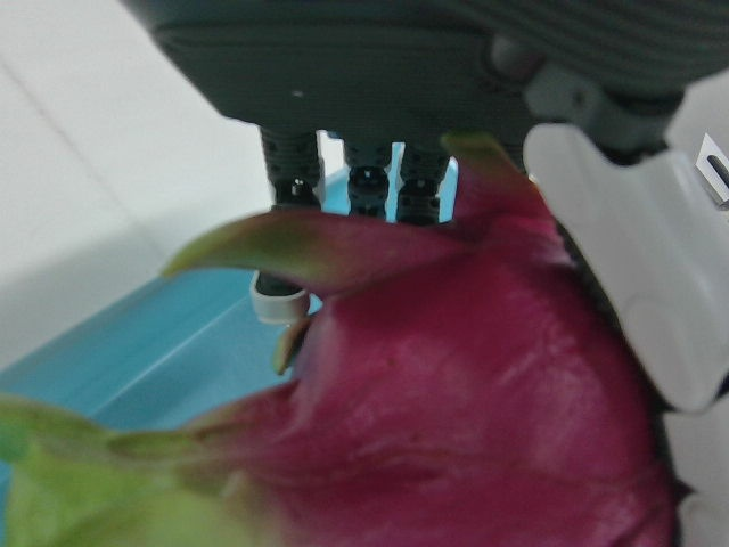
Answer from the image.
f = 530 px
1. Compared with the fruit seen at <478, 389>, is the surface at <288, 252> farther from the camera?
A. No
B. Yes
B
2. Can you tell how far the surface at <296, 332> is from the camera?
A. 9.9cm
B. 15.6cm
B
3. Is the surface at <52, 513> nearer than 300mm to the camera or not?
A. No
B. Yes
B
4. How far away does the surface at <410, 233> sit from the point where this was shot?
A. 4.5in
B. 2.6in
A
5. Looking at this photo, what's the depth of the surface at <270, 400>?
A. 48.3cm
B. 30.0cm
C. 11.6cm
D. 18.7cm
C
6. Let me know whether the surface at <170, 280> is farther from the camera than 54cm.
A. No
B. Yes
A
